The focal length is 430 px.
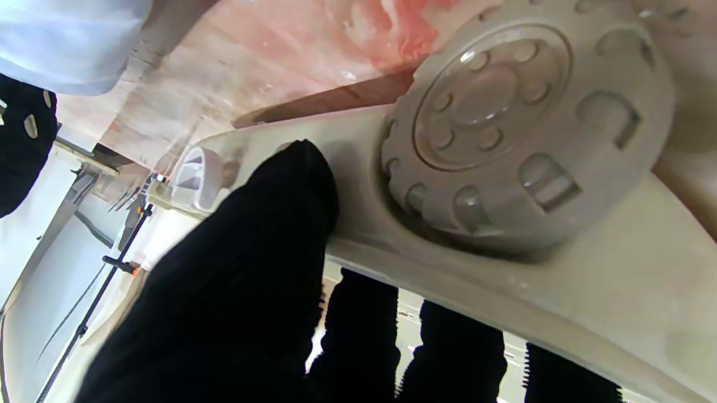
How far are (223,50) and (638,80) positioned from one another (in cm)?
16.7

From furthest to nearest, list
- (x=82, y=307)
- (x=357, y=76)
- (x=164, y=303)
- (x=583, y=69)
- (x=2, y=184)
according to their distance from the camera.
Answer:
1. (x=82, y=307)
2. (x=2, y=184)
3. (x=357, y=76)
4. (x=583, y=69)
5. (x=164, y=303)

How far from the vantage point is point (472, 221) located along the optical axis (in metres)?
0.089

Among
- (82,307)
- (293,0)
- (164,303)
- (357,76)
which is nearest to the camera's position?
(164,303)

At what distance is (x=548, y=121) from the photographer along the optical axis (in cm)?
8.4

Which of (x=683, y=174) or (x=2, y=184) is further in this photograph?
(x=2, y=184)

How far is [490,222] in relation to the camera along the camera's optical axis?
8.8cm

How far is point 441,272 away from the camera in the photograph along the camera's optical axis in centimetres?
9.4

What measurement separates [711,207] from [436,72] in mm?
127

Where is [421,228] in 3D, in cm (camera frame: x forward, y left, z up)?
(10.0, -1.4, -0.6)

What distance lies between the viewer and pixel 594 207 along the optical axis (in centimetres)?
8.2

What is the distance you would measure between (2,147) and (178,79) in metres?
0.100

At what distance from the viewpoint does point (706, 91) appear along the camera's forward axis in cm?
11.6

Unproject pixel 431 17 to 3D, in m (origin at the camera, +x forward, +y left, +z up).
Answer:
(0.128, -0.021, 0.053)

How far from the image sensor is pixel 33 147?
215mm

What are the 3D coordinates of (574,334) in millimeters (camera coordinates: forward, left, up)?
(94, -44, -28)

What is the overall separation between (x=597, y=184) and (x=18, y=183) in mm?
262

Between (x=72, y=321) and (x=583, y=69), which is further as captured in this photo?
(x=72, y=321)

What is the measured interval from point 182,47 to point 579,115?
0.627 feet

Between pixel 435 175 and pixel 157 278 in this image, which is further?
pixel 435 175

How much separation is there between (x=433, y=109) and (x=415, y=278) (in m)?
0.038

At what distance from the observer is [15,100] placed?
22.4cm

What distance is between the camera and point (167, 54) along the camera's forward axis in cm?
22.2
